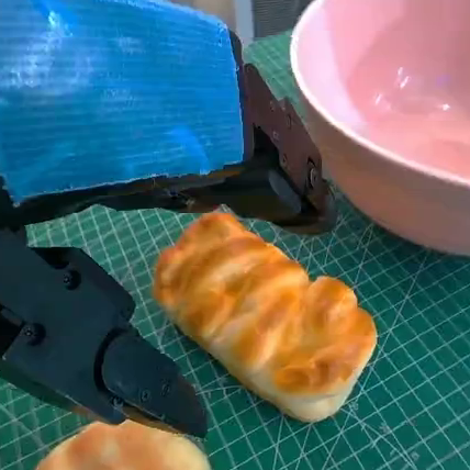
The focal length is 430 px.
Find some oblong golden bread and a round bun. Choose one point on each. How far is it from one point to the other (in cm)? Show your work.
Oblong golden bread: at (265, 311), depth ≈ 18.5 cm
Round bun: at (122, 465), depth ≈ 15.1 cm
Difference across the image ≈ 7.1 cm
Depth difference = 18.5 − 15.1 = 3.4 cm
Straight-line distance = √(difference across the image² + depth difference²) = √(7.1² + 3.4²) = 7.9 cm
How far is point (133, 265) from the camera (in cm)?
25.8
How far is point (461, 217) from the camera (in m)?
0.157
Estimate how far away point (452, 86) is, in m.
0.294
